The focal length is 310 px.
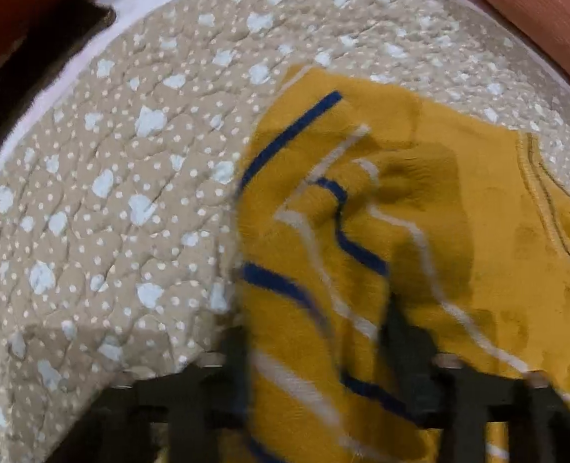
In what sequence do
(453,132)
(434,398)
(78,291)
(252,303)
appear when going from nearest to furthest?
(434,398) → (252,303) → (78,291) → (453,132)

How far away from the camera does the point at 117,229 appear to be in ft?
0.41

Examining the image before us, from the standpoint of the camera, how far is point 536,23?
180 mm

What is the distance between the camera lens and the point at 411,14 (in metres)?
0.18

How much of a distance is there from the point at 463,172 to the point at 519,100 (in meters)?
0.15

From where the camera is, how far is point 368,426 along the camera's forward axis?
0.264 ft

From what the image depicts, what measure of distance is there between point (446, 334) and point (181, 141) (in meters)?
0.14

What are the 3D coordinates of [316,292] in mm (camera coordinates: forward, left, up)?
(88, -9, -18)

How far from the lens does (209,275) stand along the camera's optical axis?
0.13 m

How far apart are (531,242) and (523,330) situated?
5.0 cm

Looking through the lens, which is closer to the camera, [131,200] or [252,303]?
[252,303]

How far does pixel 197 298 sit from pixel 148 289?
22 millimetres

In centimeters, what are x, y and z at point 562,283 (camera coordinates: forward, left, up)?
(11.2, -14.6, -3.0)

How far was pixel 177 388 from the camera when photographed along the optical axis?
70 millimetres

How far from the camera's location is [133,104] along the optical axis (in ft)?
0.46

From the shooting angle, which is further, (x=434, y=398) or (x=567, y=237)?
(x=567, y=237)

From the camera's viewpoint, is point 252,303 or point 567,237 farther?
point 567,237

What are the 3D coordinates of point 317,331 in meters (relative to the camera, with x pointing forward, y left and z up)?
(0.083, -0.009, -0.028)

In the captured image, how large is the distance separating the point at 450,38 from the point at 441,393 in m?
0.26

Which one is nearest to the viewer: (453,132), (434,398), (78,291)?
(434,398)

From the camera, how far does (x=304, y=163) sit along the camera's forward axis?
0.12 meters

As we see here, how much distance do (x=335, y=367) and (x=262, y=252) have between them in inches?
1.59

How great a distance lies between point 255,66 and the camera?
154 millimetres
